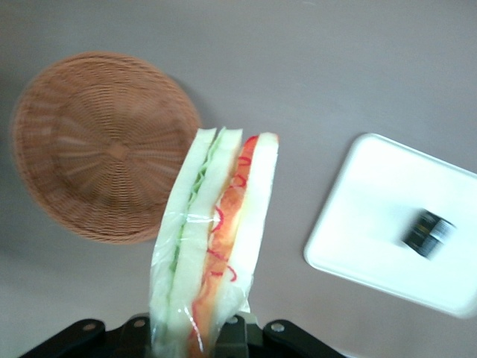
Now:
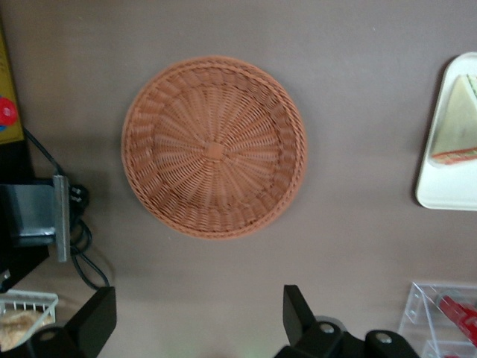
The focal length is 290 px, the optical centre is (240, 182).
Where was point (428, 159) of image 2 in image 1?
[322, 219]
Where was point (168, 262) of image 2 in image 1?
[43, 249]
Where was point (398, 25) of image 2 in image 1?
[320, 88]
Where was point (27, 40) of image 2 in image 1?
out of view
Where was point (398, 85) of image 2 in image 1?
[309, 142]
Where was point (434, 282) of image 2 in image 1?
hidden
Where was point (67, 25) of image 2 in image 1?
out of view
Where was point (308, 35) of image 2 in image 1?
[237, 69]
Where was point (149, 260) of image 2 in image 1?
[22, 242]
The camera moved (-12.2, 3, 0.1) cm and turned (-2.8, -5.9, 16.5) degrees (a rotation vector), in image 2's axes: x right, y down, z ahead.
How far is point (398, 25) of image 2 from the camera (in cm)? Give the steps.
Match in image 1: (320, 88)
Lens distortion: small
Corrected for the turn = (320, 88) rotated by (2.8, 5.9, -16.5) degrees = (321, 45)
Parallax in x = 321 - 398 = -77 px
Pixels from centre = 321 - 240 = 81 px
Depth = (focal length · move right - pixels from centre · move ahead) / parallax = (290 · (-12.2) - 81 · 0.1) / (-77) = (-3538 - 8.1) / (-77) = -3546.1 / (-77) = 46.1 cm
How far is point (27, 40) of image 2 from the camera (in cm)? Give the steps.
Match in image 1: out of view, so can't triangulate
Estimated depth ≈ 46.4 cm
